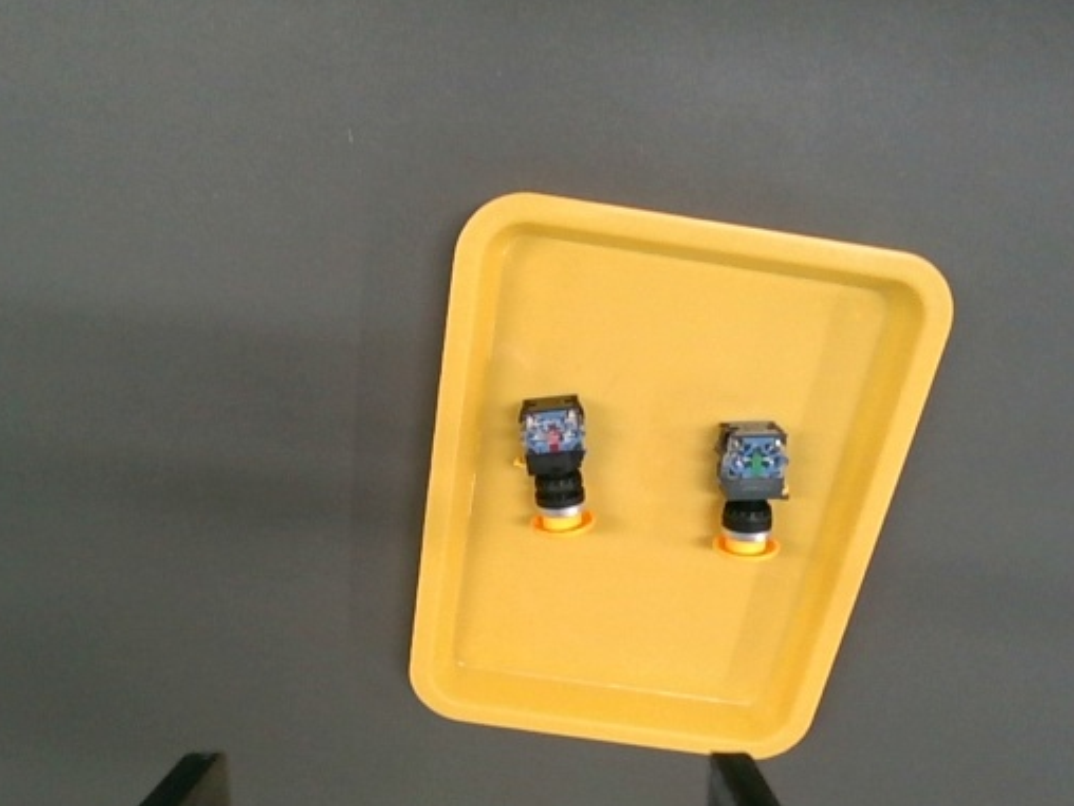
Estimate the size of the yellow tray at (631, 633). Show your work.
True size: about 26.0 cm
Edge pixels: (435, 447), (882, 515)
Apparent size = sqrt((882 - 435)^2 + (515 - 447)^2) = 452 px
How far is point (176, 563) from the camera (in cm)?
53.6
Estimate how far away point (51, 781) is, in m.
0.613
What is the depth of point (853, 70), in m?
0.408
